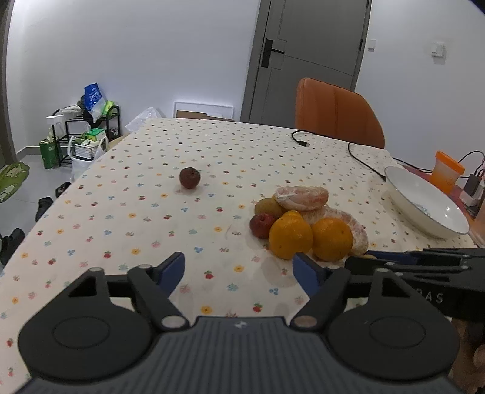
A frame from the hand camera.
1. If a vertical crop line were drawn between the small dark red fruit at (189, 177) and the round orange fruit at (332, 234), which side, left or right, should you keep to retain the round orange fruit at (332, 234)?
right
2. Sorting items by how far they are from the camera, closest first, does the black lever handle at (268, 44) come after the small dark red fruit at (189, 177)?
yes
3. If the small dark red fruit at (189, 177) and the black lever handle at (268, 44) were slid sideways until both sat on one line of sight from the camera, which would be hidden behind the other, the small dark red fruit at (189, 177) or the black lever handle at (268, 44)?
the black lever handle
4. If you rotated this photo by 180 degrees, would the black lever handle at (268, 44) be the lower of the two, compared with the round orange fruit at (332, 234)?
yes
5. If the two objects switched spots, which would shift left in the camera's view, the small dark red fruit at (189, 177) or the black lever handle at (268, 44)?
the black lever handle
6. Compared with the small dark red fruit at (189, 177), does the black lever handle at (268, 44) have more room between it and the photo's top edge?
no
